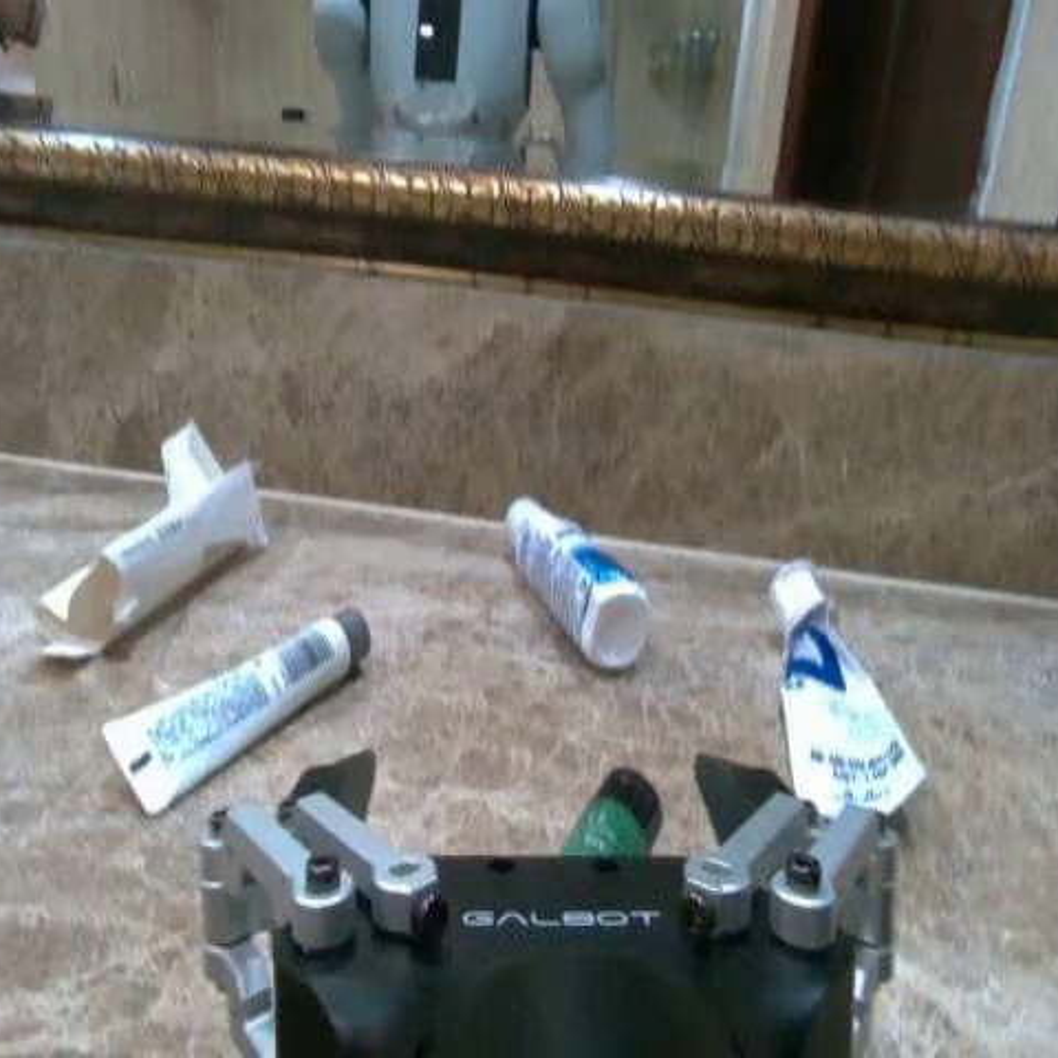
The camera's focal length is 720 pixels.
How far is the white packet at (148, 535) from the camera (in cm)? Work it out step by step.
Actual size: about 13.3 cm
Edge pixels: (36, 607), (251, 469)
Apparent size = sqrt((251 - 36)^2 + (607 - 469)^2) = 255 px
Depth = focal length * actual size / apparent size = 720 * 13.3 / 255 = 37.6 cm
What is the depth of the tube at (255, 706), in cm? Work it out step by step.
Actual size: about 11.3 cm
Edge pixels: (121, 773), (370, 649)
Apparent size = sqrt((370 - 121)^2 + (773 - 649)^2) = 278 px
Depth = focal length * actual size / apparent size = 720 * 11.3 / 278 = 29.3 cm
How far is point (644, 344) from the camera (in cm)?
48.1
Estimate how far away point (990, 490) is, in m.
0.480
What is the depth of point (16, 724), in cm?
29.0
